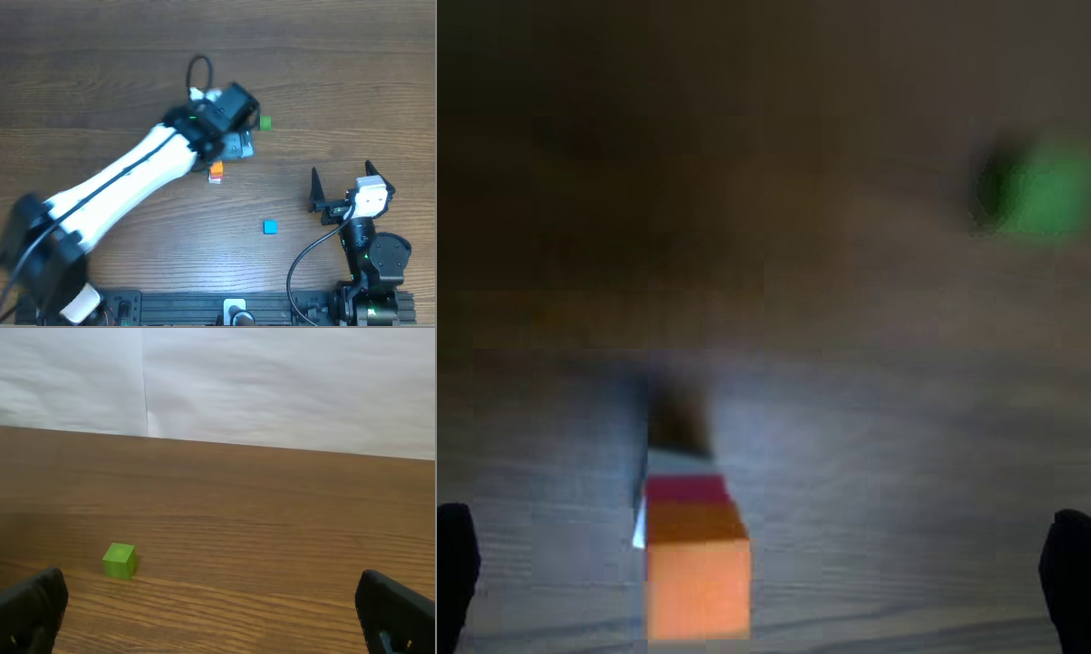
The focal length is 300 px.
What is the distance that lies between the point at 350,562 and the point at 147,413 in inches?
19.14

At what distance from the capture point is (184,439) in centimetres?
64.6

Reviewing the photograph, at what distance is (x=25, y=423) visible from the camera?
0.682m

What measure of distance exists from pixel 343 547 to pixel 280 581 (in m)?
0.106

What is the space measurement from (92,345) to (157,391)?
15.0 cm

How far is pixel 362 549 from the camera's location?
36.8 centimetres

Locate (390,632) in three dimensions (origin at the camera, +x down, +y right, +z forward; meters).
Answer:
(0.040, 0.049, 0.084)

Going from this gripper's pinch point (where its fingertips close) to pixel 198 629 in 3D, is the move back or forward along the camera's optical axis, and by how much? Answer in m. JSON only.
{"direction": "forward", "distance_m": 0.168}

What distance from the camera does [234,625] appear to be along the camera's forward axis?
272mm

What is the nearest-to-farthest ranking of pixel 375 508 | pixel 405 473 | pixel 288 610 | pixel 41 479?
pixel 288 610 → pixel 375 508 → pixel 41 479 → pixel 405 473

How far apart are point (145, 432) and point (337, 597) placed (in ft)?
1.674

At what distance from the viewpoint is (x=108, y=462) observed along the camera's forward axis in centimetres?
54.8

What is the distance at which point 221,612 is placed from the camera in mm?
284

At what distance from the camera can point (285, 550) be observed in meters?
0.361

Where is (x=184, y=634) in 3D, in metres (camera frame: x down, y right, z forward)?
(0.129, -0.030, 0.263)

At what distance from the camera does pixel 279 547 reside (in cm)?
36.5

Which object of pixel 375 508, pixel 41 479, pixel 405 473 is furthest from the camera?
pixel 405 473

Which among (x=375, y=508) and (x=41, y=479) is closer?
(x=375, y=508)

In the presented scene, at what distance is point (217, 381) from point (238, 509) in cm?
28.4

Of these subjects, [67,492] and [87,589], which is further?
[67,492]

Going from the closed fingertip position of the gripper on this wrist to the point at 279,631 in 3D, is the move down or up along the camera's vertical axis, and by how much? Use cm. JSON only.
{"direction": "down", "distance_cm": 9.7}

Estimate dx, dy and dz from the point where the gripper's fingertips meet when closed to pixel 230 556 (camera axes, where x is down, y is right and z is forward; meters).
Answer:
(0.046, 0.018, 0.251)

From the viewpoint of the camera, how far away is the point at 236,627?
0.272 metres

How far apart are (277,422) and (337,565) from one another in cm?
34.7

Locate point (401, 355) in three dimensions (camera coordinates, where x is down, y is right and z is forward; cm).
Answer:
(-23.4, 31.7, 52.0)

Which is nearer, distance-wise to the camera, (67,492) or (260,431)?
(67,492)

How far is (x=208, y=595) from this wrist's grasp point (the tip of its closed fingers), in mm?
214
